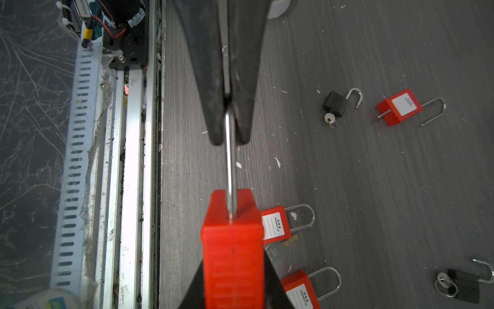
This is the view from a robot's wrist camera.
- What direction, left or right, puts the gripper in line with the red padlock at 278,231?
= right
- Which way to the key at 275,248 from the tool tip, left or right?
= right
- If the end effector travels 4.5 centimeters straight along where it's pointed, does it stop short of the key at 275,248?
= Yep.
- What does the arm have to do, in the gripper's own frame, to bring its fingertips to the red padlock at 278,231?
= 5.8 centimeters to the right, then 9.7 centimeters down, then 9.9 centimeters forward.
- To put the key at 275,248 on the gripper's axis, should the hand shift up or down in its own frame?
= Down.
